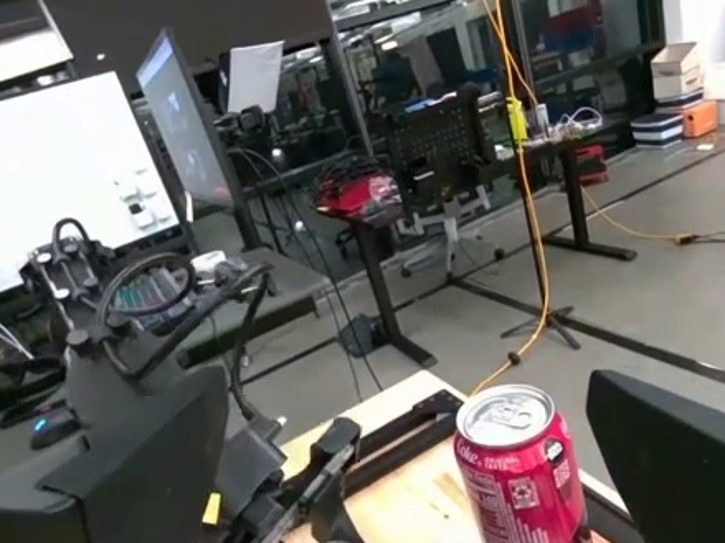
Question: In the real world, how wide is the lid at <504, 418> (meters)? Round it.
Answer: 0.05 meters.

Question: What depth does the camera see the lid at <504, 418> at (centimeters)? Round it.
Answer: 29 centimeters.

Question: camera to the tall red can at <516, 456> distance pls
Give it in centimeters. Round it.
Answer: 27 centimeters.

